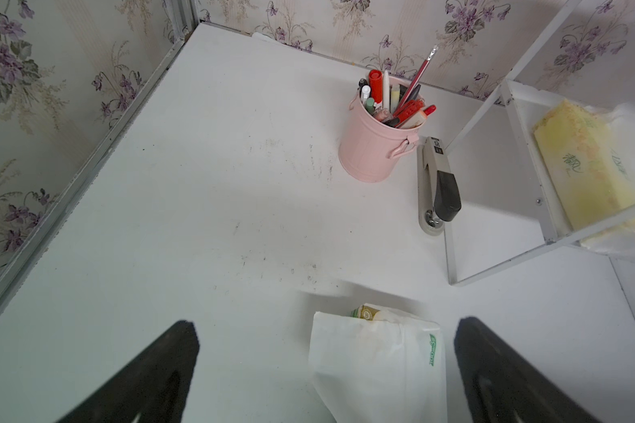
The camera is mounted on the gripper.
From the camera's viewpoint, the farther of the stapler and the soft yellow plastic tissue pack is the stapler.
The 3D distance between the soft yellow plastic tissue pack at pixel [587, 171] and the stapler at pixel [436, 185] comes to 7 inches.
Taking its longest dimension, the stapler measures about 6 inches.
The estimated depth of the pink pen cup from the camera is 14 inches.
